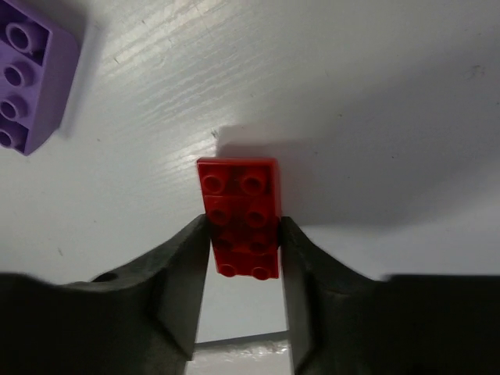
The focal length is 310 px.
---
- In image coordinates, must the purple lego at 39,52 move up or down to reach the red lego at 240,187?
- Down
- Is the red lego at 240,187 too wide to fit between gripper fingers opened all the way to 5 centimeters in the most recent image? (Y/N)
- N
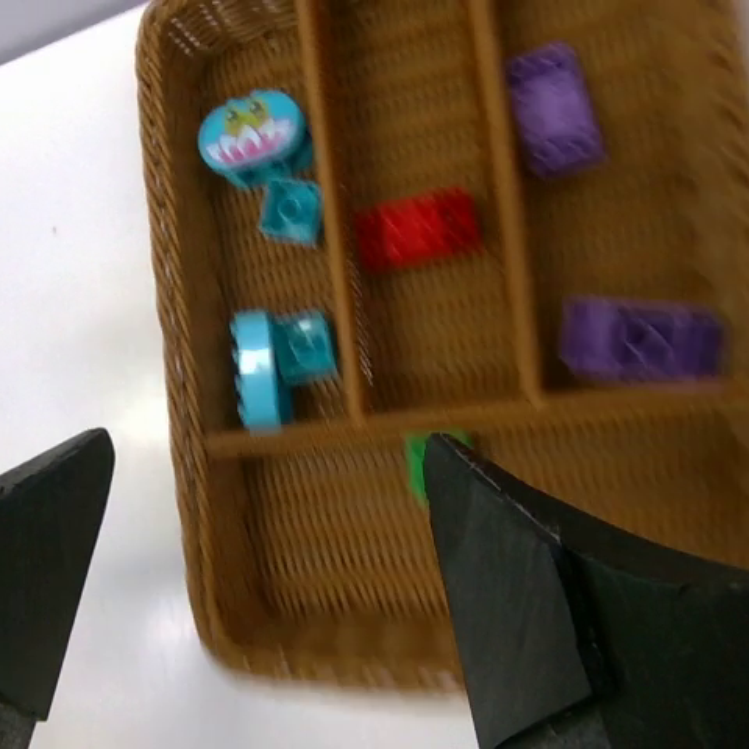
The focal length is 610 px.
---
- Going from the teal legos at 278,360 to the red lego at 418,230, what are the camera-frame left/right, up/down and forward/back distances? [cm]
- Right: 7.6 centimeters, up: 6.9 centimeters, back: 2.1 centimeters
